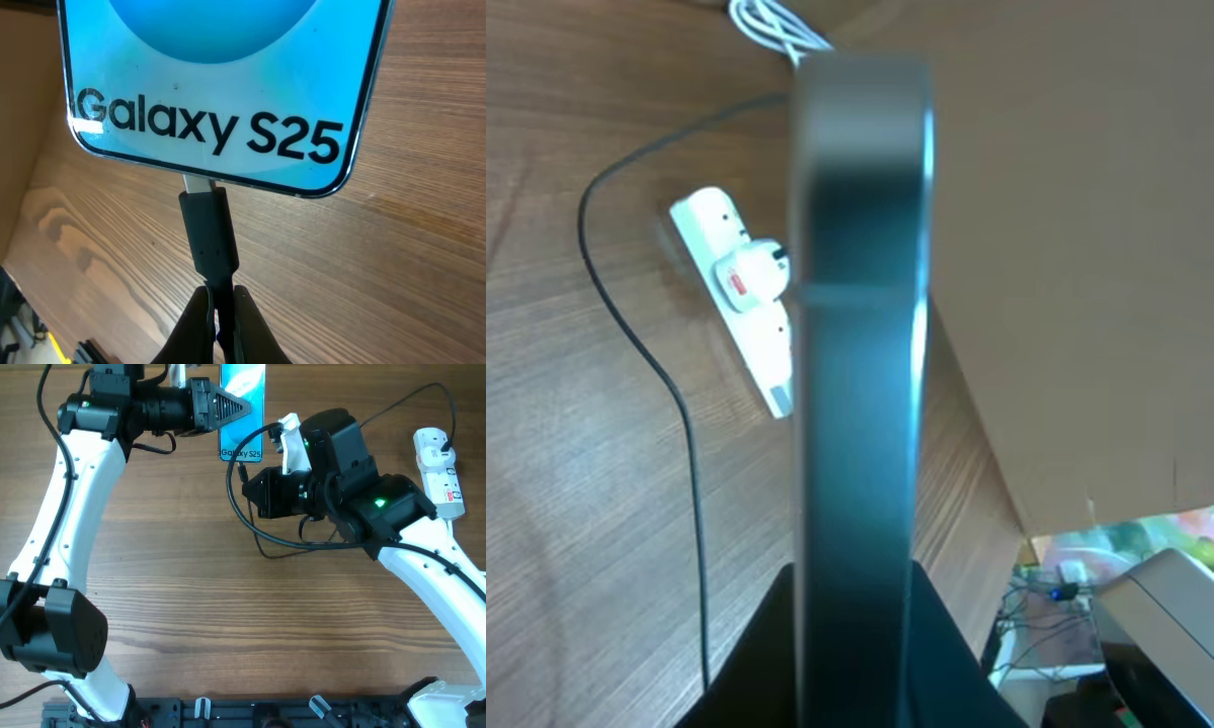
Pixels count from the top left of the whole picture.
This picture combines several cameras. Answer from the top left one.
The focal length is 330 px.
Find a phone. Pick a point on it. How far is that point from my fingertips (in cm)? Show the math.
Where the fingertips would meet: pixel (222, 301), depth ~ 9.5 cm
Phone: pixel (221, 82), depth ~ 6.7 cm
Forward = object depth - fingertip depth = 6.7 - 9.5 = -2.8 cm
Right of the fingertips ~ 0.0 cm
Down from the fingertips ~ -5.5 cm
Total distance = sqrt(forward**2 + right**2 + down**2) = sqrt((-2.8)**2 + 0.0**2 + (-5.5)**2) = 6.2 cm
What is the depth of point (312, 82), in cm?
6.2
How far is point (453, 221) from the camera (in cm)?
27.5
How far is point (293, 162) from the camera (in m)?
0.067
